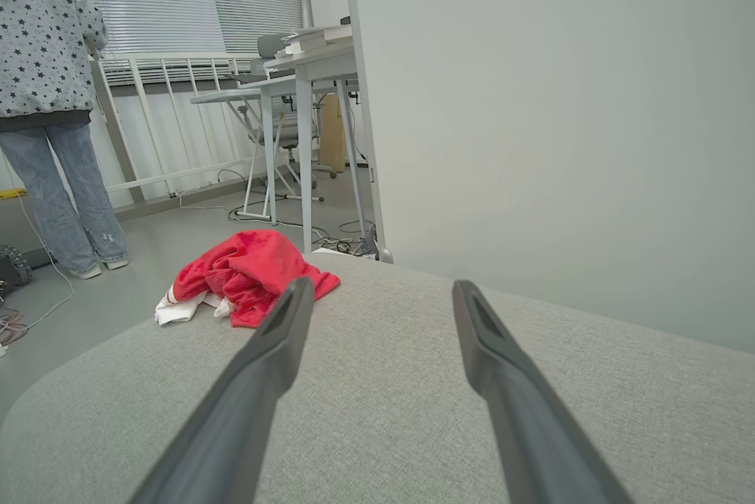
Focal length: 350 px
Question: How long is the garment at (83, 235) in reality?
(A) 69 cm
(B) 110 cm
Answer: (A)

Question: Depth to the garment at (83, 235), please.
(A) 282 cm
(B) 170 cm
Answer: (B)

